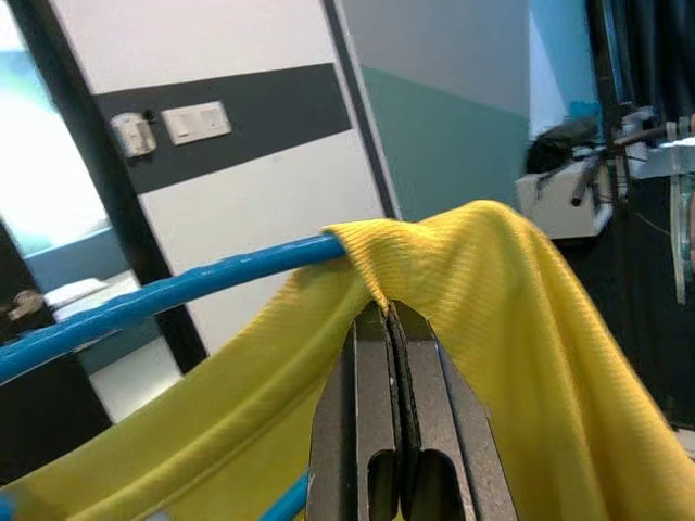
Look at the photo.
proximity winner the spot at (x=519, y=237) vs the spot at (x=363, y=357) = spot at (x=363, y=357)
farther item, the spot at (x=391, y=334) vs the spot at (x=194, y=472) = spot at (x=194, y=472)
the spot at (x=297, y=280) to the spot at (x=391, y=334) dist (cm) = 3.0
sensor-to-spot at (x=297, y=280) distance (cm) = 11.0
